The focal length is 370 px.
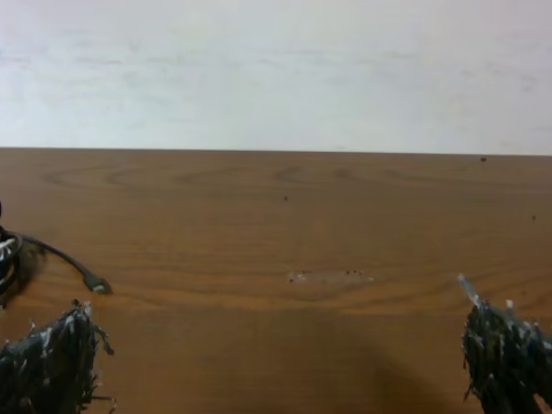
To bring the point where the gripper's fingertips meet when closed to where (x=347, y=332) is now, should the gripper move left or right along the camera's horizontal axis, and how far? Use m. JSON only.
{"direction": "right", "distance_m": 0.059}

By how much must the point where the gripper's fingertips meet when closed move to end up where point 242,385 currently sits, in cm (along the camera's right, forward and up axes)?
(-2.2, 16.6, -9.1)

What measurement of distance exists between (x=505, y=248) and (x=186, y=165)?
429 millimetres

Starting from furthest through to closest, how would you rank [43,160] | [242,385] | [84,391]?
[43,160]
[242,385]
[84,391]

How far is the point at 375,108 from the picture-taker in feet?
1.877

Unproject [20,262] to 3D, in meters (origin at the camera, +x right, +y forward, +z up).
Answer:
(-0.256, 0.367, -0.056)

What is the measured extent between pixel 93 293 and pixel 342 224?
268mm

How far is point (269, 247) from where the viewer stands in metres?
0.396

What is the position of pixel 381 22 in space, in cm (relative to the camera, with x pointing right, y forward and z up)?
(14.5, 51.1, 25.4)

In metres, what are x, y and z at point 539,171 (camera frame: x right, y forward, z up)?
(0.400, 0.565, 0.053)

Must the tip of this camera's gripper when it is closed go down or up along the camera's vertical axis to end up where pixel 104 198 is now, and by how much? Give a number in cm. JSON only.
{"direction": "up", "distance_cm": 4.6}

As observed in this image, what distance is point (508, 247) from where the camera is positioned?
401mm

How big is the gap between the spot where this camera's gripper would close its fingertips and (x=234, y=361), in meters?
0.201

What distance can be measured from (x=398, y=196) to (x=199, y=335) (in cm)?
31.9

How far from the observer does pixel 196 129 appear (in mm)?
582

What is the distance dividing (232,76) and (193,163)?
0.463ft

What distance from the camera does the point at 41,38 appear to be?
51.7 cm

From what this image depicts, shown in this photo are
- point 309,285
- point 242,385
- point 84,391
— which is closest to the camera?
point 84,391

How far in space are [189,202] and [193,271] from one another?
0.431 ft

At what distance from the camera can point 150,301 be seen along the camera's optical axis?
326 mm

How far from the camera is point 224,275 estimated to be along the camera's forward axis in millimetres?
358

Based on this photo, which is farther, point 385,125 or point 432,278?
point 385,125

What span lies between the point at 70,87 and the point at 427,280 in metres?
0.551

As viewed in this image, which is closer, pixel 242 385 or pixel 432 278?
pixel 242 385

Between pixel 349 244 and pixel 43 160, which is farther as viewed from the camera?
pixel 43 160

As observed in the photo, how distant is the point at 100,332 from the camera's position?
29.6cm

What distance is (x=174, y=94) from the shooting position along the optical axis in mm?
555
